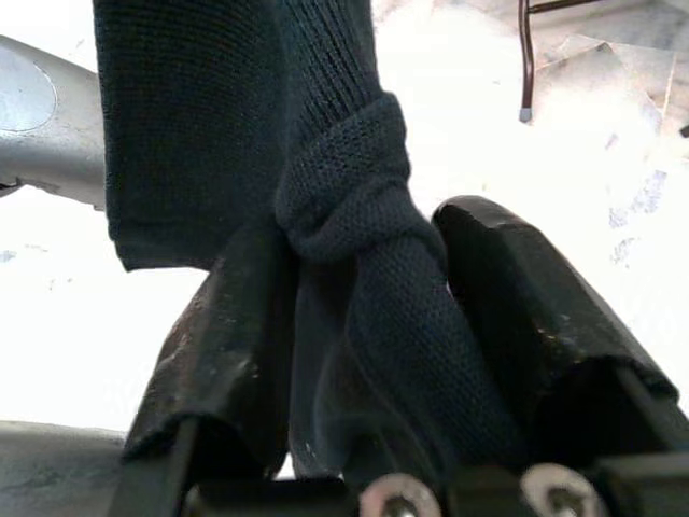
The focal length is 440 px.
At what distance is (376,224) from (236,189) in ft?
0.180

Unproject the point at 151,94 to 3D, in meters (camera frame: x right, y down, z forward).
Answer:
(-0.041, -0.034, 0.092)

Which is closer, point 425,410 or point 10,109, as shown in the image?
point 425,410

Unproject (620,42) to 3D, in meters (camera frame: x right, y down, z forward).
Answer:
(0.556, -0.426, 0.871)

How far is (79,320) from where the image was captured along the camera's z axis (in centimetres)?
85.7

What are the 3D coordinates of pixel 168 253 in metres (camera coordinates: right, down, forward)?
(-0.048, 0.000, 0.118)

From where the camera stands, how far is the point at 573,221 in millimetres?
749

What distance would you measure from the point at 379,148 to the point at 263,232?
0.025 metres

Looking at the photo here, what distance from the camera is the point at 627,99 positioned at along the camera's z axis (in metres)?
0.824

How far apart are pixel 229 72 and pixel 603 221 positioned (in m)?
0.805

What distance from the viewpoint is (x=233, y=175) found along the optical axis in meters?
0.106

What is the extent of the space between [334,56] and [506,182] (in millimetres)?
782

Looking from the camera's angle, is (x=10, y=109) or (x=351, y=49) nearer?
(x=351, y=49)

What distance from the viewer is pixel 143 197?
4.17 inches

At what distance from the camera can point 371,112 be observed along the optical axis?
0.067 meters

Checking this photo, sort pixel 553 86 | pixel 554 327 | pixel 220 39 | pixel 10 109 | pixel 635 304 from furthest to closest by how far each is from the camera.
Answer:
pixel 553 86 > pixel 635 304 > pixel 10 109 > pixel 220 39 > pixel 554 327

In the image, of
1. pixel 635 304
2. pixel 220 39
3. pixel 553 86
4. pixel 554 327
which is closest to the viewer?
pixel 554 327

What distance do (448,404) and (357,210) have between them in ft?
0.102

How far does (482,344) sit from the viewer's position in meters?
0.066

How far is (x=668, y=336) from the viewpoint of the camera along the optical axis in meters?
0.675

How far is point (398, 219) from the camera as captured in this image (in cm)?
6.6

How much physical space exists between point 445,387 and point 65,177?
0.790 feet

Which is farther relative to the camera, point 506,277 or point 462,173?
point 462,173
